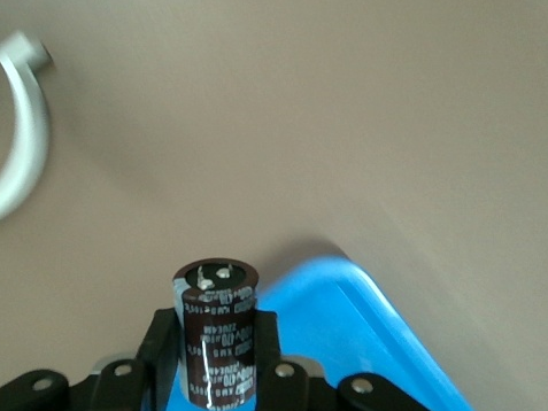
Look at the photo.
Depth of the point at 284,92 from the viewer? 336 mm, roughly.
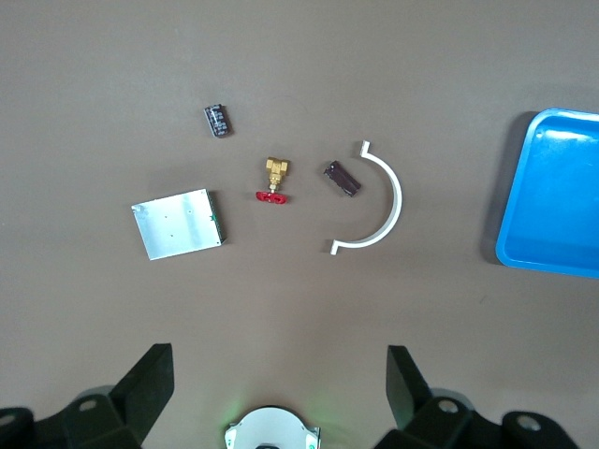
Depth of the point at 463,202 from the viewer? 628 mm, roughly.
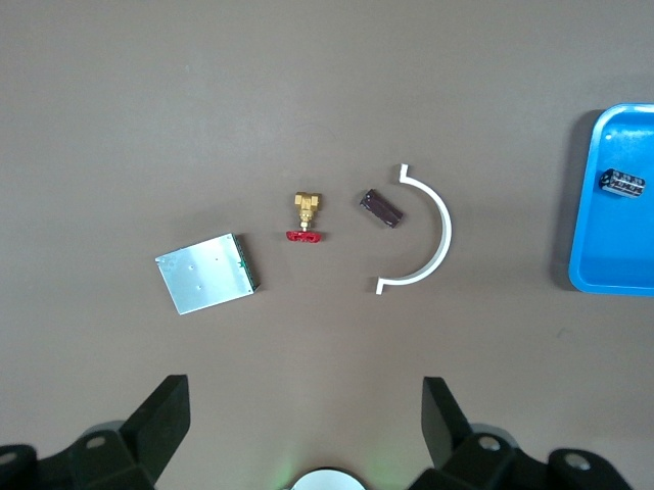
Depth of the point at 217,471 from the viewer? 729 mm, roughly.
